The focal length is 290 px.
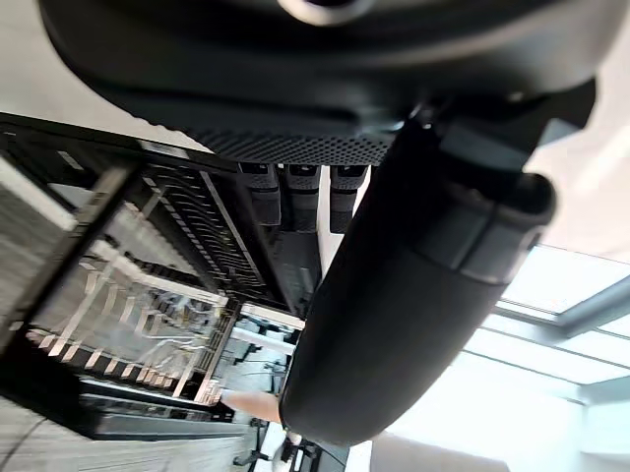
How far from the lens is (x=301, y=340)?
0.216ft

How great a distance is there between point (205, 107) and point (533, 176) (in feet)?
0.184

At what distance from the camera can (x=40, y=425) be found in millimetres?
834

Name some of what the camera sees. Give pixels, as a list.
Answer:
- rack [148,294]

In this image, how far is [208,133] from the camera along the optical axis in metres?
0.065

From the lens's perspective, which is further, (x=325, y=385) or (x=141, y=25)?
(x=325, y=385)

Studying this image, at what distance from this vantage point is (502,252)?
0.142 ft

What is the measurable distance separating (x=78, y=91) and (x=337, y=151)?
1.310 feet

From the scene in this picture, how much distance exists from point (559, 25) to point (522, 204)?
0.93 inches

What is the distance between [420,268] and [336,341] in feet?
0.070

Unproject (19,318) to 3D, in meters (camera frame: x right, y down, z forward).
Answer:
(-0.320, 0.069, 0.295)

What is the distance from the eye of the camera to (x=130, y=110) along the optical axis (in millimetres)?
54

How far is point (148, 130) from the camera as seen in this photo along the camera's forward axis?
345 mm

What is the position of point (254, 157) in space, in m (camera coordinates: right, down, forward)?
(-0.022, -0.027, 0.086)

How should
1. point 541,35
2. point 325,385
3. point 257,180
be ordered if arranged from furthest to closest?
1. point 257,180
2. point 325,385
3. point 541,35

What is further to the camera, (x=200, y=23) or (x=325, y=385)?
(x=325, y=385)

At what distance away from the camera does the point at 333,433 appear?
6.8 cm

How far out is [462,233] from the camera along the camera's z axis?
42 millimetres
